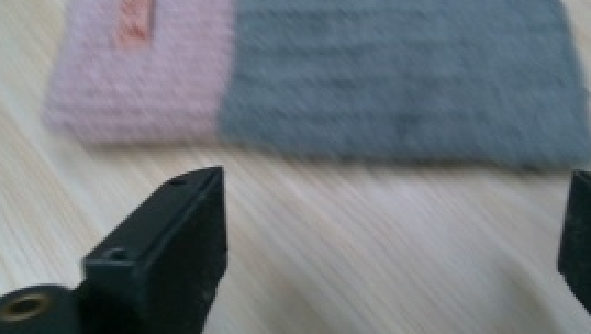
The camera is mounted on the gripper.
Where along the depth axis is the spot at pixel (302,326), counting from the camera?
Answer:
11.6 cm
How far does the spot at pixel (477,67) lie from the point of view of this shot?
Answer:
13.4 cm
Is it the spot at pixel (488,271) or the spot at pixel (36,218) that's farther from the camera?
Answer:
the spot at pixel (36,218)
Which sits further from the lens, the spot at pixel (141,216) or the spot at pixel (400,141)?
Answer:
the spot at pixel (400,141)
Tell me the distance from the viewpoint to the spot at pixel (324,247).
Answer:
12.5 cm
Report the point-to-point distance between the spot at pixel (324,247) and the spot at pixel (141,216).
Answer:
5.9 cm
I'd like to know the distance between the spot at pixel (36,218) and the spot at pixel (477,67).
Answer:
13.3 cm
